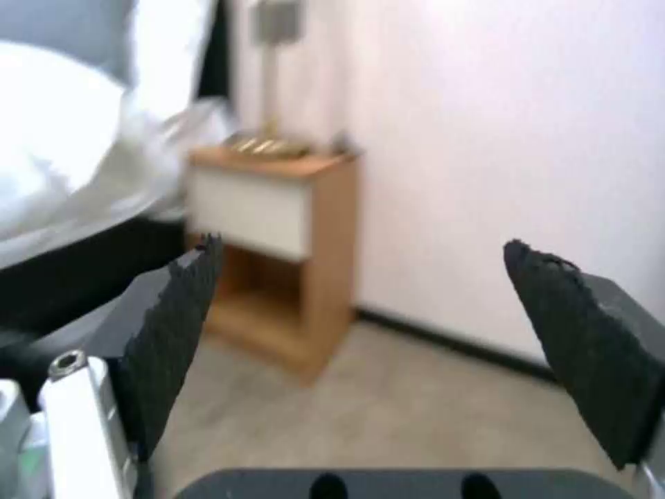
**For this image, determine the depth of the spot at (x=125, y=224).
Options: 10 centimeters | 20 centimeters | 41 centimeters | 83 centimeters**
83 centimeters

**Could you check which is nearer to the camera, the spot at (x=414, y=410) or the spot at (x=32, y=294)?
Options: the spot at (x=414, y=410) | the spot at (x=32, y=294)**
the spot at (x=32, y=294)

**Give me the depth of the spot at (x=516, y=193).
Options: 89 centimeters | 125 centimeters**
89 centimeters

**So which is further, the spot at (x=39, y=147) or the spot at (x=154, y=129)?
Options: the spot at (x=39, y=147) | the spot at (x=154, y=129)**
the spot at (x=154, y=129)

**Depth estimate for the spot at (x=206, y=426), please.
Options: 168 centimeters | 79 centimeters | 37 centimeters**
79 centimeters

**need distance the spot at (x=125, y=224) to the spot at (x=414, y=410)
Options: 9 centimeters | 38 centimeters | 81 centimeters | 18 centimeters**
81 centimeters

